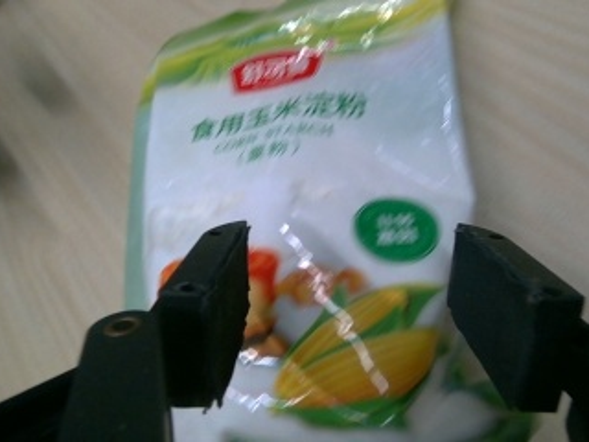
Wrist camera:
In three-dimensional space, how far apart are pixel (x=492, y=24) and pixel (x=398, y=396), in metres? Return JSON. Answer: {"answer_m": 0.150}
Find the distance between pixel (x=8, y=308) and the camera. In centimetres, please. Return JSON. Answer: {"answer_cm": 20.9}
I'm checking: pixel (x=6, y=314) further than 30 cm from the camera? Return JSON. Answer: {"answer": false}
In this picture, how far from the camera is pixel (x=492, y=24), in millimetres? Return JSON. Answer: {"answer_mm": 162}
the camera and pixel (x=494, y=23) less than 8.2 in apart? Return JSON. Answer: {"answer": true}
